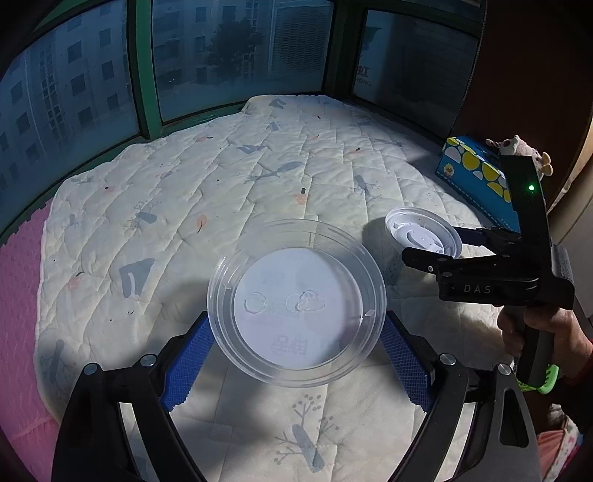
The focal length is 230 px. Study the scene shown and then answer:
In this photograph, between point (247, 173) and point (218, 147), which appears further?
point (218, 147)

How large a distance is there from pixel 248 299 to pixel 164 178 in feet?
0.93

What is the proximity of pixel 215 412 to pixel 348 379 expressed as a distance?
0.11m

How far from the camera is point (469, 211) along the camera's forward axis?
0.31 meters

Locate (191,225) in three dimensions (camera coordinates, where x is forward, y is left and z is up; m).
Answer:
(0.243, 0.120, 0.031)

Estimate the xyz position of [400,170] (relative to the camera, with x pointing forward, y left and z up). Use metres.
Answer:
(0.360, -0.186, 0.147)

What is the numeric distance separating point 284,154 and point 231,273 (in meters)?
0.29

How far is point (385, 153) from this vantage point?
0.40 metres

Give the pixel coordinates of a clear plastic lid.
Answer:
(296,302)

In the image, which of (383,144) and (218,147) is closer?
(218,147)

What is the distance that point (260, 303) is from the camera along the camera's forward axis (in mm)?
125

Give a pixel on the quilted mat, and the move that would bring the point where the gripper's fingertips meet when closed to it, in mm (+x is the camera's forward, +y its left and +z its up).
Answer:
[230,178], offset (173, 93, 140)

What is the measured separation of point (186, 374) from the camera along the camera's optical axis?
0.08 meters

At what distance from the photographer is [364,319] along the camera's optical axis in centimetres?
11.8

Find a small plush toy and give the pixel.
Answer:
[519,148]

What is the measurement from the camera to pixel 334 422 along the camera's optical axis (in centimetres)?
13.3

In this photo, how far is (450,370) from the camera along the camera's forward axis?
2.44 inches

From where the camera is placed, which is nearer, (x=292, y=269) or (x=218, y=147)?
(x=292, y=269)

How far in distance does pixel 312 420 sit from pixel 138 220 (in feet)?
0.95

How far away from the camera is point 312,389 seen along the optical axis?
0.492 feet
